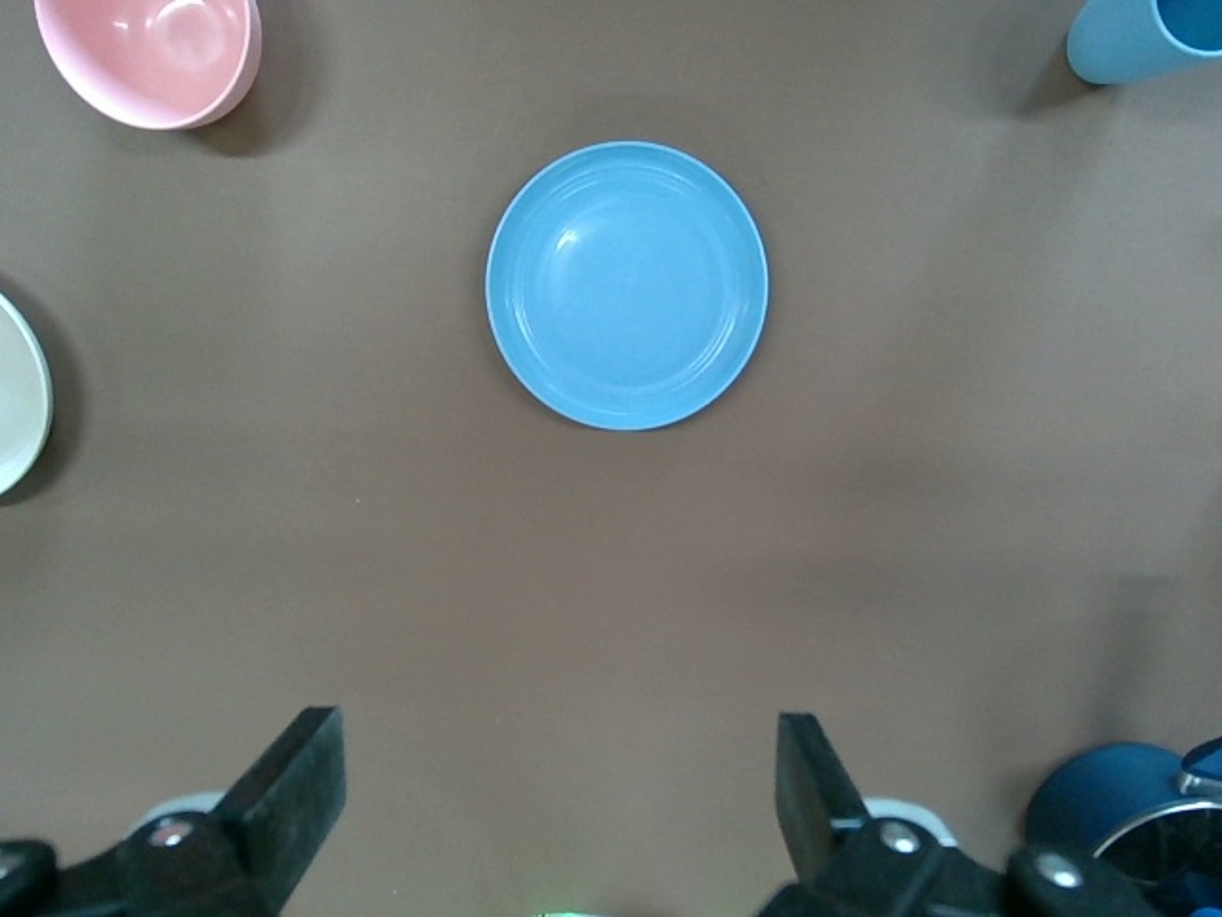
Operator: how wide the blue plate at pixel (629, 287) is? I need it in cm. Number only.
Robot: 20.1
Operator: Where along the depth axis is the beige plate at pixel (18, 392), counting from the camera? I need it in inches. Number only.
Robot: 22.0
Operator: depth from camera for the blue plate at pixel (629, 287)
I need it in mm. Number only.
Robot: 538
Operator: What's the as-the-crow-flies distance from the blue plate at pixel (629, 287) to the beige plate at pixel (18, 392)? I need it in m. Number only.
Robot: 0.473
